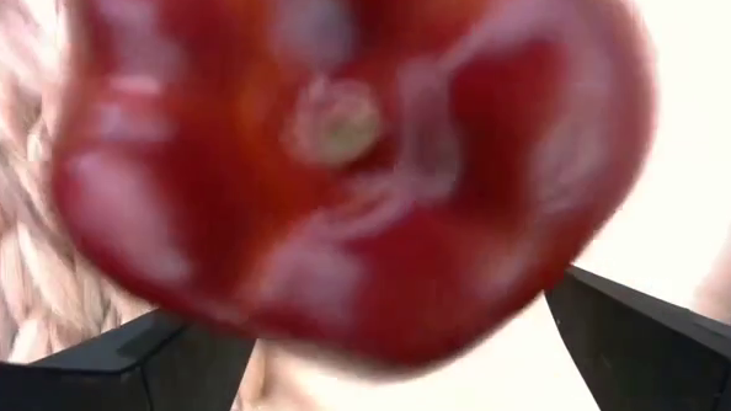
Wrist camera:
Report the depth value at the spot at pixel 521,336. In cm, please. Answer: 12.8cm
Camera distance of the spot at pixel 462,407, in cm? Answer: 13.1cm
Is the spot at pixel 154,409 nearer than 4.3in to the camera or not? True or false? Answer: True
